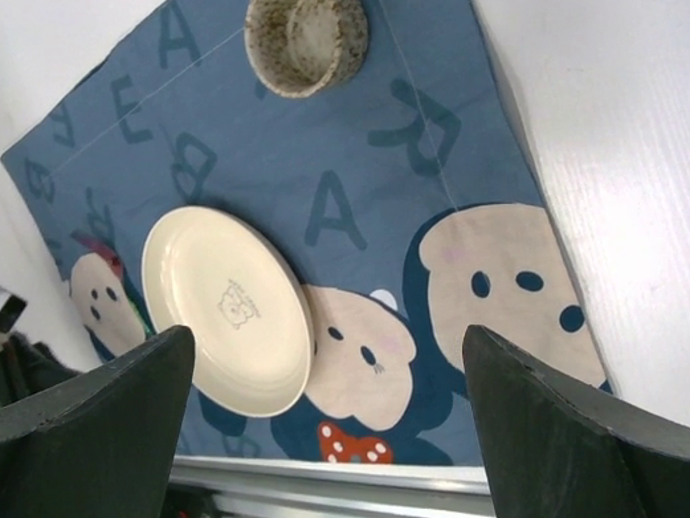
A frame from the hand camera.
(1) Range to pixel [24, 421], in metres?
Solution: 0.079 metres
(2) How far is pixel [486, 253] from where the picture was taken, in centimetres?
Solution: 32.3 centimetres
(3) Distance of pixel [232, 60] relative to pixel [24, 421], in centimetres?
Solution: 35.3 centimetres
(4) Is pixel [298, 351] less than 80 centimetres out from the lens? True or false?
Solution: true
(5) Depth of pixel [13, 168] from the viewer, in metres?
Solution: 0.620 metres
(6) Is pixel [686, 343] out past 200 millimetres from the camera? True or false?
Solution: true
